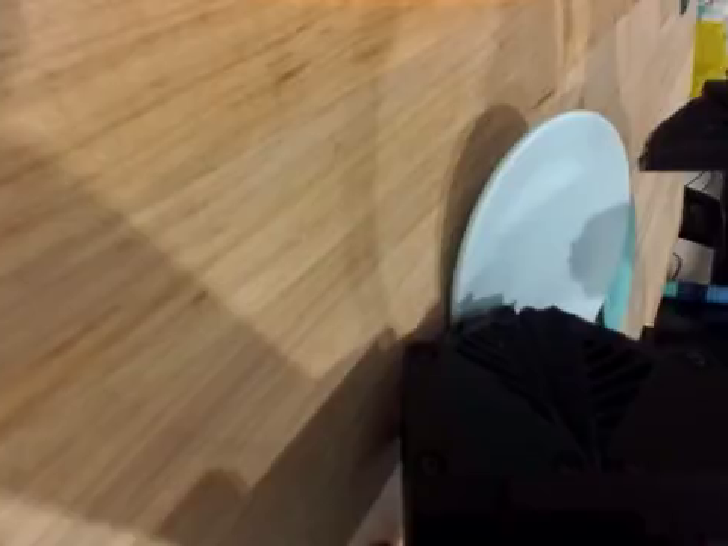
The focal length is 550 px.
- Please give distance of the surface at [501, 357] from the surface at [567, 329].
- 24 millimeters
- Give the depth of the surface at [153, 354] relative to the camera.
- 96 millimeters
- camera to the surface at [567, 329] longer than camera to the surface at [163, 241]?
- Yes
